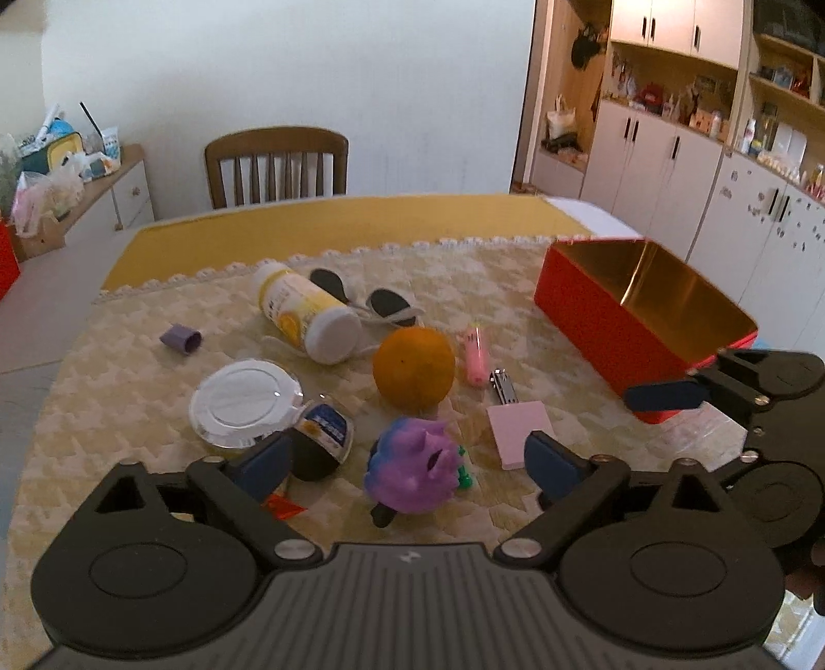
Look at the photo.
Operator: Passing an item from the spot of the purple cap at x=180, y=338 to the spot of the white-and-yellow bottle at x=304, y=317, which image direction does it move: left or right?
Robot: right
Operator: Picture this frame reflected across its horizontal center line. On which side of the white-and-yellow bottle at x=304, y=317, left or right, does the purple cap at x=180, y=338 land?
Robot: left
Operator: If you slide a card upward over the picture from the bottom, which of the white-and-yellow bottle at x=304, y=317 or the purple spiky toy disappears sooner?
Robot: the purple spiky toy
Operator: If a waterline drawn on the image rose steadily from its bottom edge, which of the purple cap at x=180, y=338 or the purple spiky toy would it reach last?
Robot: the purple cap
